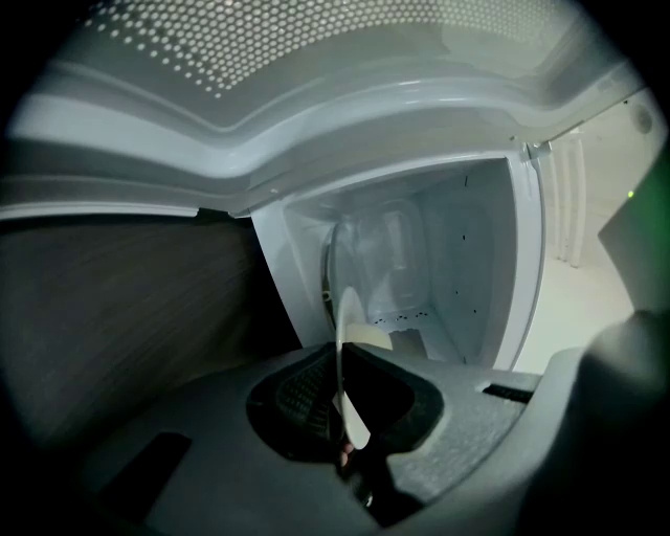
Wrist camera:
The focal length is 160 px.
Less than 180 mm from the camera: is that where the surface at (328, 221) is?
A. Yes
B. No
B.
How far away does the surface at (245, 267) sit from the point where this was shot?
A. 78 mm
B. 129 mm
B.
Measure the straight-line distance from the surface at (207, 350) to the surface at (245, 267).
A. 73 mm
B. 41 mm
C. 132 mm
A.
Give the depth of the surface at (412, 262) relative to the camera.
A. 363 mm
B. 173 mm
A.
